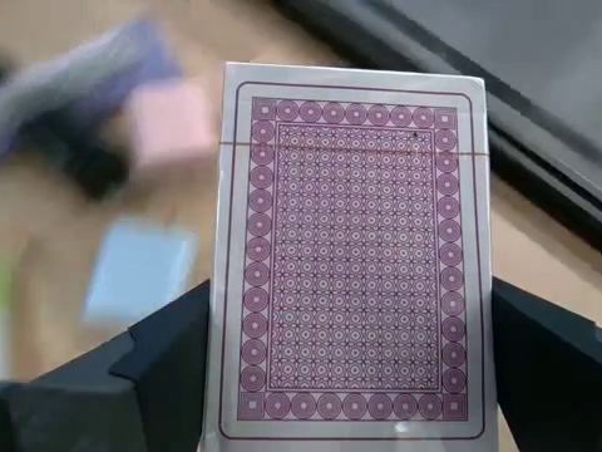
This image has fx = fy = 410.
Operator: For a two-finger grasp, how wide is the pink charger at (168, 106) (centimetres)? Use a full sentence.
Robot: Side to side, the width of the pink charger at (168, 106) is about 3.8 centimetres.
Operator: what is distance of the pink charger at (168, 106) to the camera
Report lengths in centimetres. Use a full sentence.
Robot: Looking through the camera, the pink charger at (168, 106) is about 20.6 centimetres away.
